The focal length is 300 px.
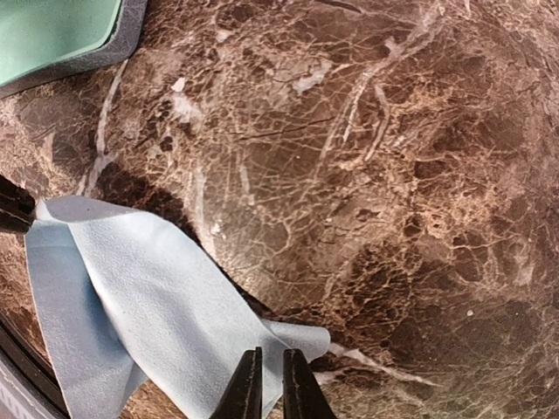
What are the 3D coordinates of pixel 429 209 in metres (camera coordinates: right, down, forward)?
(0.052, 0.000, 0.090)

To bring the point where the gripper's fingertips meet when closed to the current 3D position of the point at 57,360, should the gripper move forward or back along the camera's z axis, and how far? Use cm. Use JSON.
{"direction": "back", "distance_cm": 2.3}

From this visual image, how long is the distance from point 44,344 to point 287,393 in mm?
159

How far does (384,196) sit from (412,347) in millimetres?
57

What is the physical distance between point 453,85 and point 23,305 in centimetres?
24.2

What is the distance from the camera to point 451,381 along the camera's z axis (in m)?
0.092

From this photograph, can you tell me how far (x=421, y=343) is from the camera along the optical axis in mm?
94

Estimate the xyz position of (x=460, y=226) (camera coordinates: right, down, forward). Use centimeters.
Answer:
(6.4, 0.6, 8.8)

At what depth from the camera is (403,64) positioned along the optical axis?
0.087 metres

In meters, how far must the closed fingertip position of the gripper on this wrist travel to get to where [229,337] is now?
0.018

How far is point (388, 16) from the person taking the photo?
85 mm

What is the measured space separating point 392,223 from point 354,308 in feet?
0.105

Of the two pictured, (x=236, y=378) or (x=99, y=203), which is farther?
(x=99, y=203)

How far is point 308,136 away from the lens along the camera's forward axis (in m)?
0.095

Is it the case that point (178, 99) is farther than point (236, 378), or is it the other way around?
point (178, 99)

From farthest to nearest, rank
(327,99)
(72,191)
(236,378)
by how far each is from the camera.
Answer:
(72,191) > (327,99) > (236,378)

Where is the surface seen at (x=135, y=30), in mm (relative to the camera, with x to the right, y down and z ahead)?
(-54, -72, 97)

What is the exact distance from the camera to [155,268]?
0.331ft

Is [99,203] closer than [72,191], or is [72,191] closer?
[99,203]

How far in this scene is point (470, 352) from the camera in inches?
3.55

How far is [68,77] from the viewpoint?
4.39 inches

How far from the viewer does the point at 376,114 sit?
9.0 cm

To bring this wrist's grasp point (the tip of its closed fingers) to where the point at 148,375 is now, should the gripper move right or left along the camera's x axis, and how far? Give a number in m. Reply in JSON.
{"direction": "left", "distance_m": 0.045}

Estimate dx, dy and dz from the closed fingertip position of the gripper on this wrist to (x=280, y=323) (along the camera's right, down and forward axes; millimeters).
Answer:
(3, -12, 7)

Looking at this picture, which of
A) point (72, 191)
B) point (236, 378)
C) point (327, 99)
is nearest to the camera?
point (236, 378)

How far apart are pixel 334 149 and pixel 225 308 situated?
0.066m

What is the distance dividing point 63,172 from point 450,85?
0.163 meters
